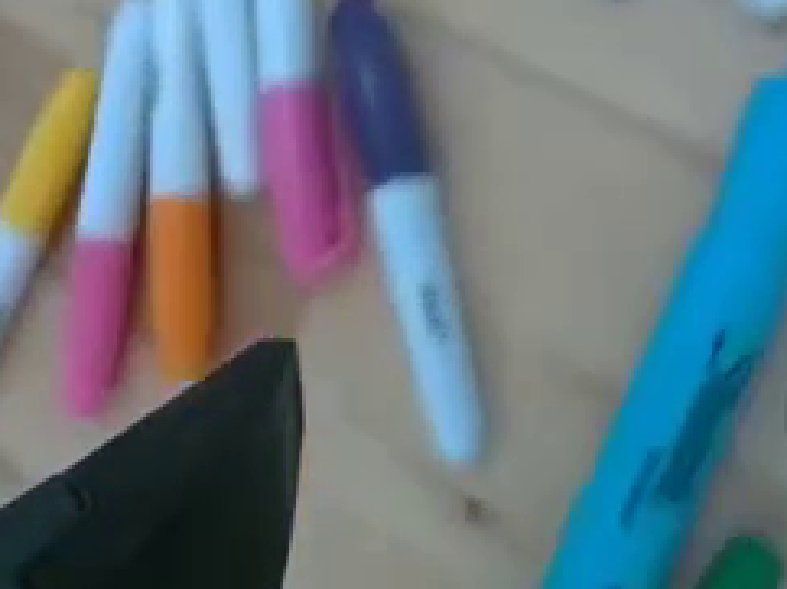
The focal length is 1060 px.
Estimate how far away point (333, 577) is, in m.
0.21
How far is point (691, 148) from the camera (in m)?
0.18
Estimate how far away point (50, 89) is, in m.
0.24
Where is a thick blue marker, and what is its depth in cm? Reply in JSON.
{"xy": [674, 418], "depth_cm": 16.2}
